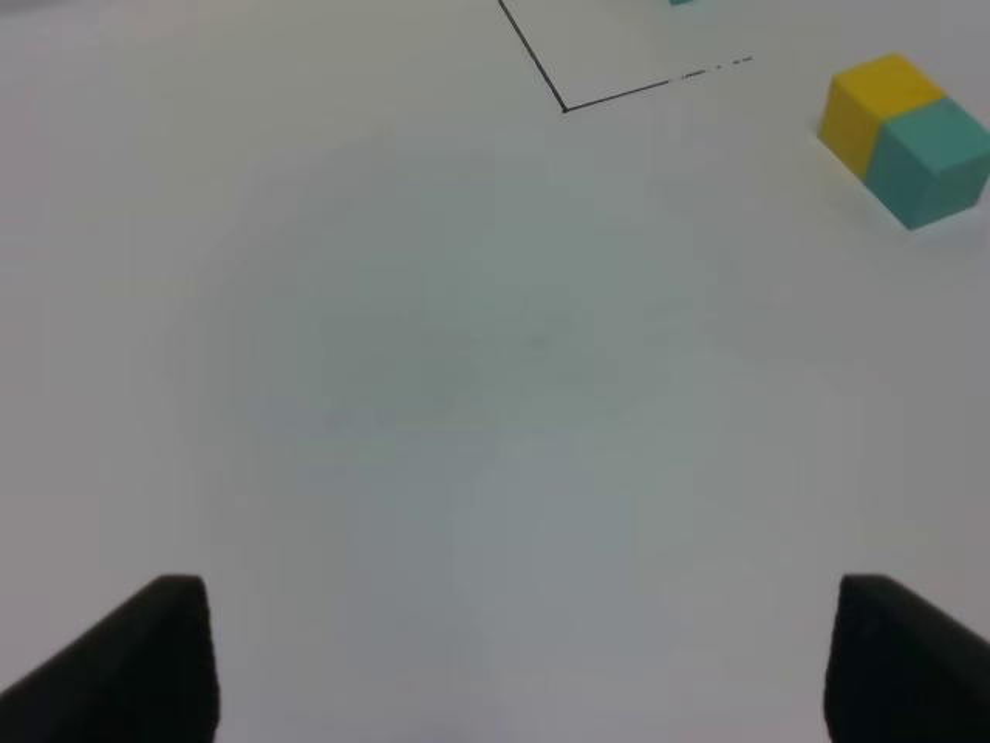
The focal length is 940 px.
To bring the jaws onto the yellow cube at column 882, row 89 vertically in the wrist view, the gripper should travel 2.5 centimeters up.
Right now, the teal cube at column 930, row 166 is 37.5 centimeters from the gripper tips.
Lining my fingers up with the yellow cube at column 882, row 89 takes a sideways move of 18.0 centimeters to the right.
